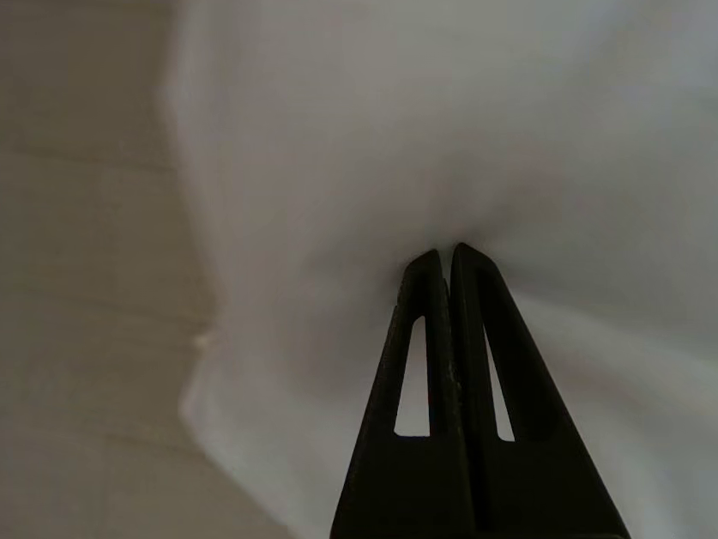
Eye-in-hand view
Question: How far is the spot at (x=90, y=215) from the spot at (x=84, y=225)? Answer in cm.
Answer: 1.7

Question: If I drew a straight line from the spot at (x=103, y=202) to the spot at (x=159, y=492), how long would it be? Answer in cm.
Answer: 43.7

Question: how far away is the spot at (x=178, y=199) from the camera in this shot
Answer in cm.
Answer: 75.6

Question: So how far away from us is the spot at (x=103, y=202) in this picture? Answer in cm.
Answer: 77.3

Question: So how far away from us is the spot at (x=20, y=33) in this picture? Answer in cm.
Answer: 74.6

Question: How far away from the viewer does the spot at (x=111, y=225) sit? Answer in cm.
Answer: 77.9

Question: How far off is the spot at (x=159, y=492) from whoever took this picture? Answer in cm.
Answer: 85.5

